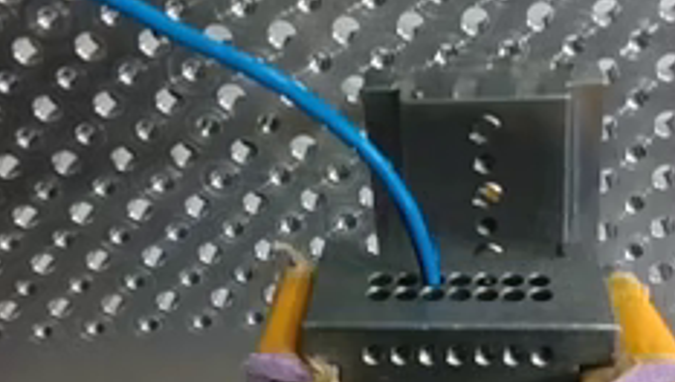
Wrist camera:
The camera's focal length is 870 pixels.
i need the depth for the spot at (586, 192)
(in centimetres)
14.0 cm
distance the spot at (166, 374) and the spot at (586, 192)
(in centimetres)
24.8 cm
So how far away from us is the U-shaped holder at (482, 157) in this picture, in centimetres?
13.8 cm
